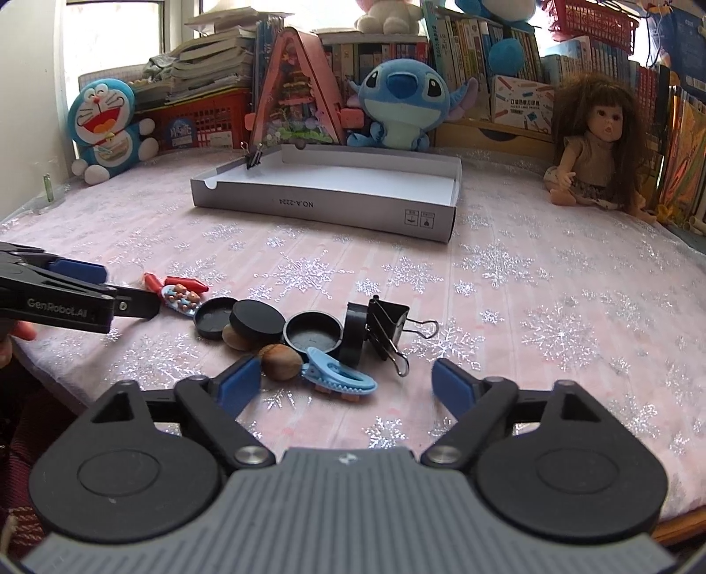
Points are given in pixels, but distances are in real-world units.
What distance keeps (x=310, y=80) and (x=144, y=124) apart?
44.8cm

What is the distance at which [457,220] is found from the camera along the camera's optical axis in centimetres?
33.0

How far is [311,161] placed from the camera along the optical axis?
0.518 metres

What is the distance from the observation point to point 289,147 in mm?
520

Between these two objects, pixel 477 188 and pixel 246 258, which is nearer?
pixel 246 258

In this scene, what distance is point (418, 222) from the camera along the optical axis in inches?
11.20

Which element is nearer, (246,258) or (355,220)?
(246,258)

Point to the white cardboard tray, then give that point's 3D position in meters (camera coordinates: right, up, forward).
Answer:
(327, 208), at (-0.022, 0.070, 0.307)

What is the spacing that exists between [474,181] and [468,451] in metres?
0.471

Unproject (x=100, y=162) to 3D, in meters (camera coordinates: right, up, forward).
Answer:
(-0.567, 0.271, 0.549)

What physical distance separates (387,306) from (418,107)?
1.307 ft

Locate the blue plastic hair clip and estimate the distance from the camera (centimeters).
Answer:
[339,375], 15.3 centimeters

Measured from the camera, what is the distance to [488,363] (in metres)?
0.173

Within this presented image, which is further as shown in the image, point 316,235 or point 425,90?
point 425,90

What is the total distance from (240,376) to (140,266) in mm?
216

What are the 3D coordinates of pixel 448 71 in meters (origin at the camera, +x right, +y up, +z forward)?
(0.193, 0.416, 0.531)

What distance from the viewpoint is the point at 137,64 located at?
2.046 feet

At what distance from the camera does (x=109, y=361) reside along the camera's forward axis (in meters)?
0.162

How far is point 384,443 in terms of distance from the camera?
0.134 metres
